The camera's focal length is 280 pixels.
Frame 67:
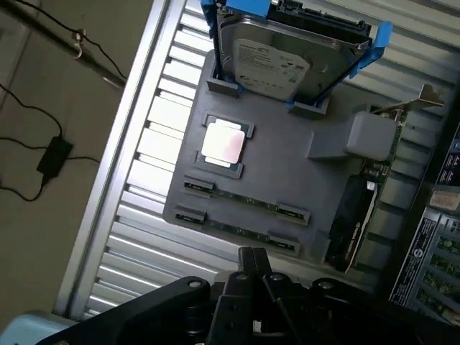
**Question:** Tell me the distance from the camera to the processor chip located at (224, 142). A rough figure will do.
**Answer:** roughly 31 centimetres

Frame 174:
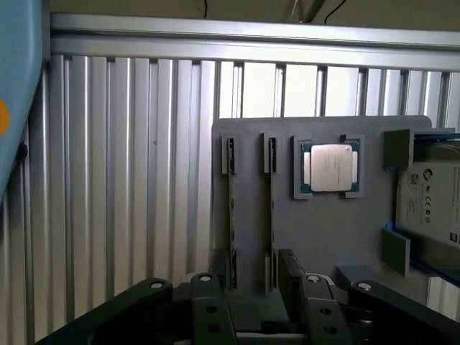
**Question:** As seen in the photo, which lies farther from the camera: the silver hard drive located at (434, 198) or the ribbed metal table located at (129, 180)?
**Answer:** the ribbed metal table

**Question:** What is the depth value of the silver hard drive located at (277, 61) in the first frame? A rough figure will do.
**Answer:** roughly 22 centimetres

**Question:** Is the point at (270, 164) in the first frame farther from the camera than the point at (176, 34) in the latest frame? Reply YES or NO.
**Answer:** YES

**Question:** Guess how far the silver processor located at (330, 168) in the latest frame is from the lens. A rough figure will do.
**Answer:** roughly 25 centimetres

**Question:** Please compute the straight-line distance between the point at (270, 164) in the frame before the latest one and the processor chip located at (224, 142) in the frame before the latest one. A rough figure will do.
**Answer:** roughly 6 centimetres

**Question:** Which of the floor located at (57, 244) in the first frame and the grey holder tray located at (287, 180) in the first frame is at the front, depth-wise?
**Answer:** the grey holder tray

